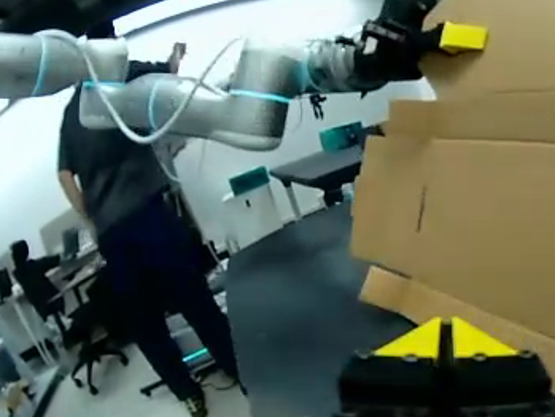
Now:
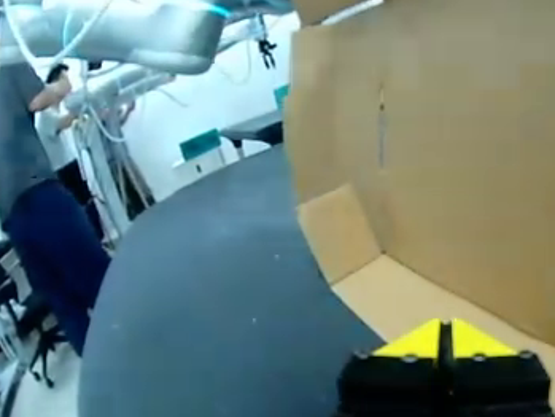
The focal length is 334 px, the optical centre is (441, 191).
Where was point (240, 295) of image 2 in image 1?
[353, 315]
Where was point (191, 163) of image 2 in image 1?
[240, 197]
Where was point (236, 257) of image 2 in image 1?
[342, 294]
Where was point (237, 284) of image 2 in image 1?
[349, 310]
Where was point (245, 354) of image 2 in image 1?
[364, 342]
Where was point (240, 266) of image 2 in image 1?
[347, 300]
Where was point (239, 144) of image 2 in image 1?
[288, 184]
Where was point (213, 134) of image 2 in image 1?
[262, 172]
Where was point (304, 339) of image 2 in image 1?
[395, 334]
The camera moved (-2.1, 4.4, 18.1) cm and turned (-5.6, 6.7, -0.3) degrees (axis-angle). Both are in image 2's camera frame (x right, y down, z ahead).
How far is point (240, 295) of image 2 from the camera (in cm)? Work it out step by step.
Same point in image 1: (353, 315)
Lens distortion: too large to triangulate
Estimated depth ≈ 16.7 cm
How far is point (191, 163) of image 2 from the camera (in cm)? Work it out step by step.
Same point in image 1: (240, 197)
Lens distortion: too large to triangulate
Estimated depth ≈ 205.0 cm
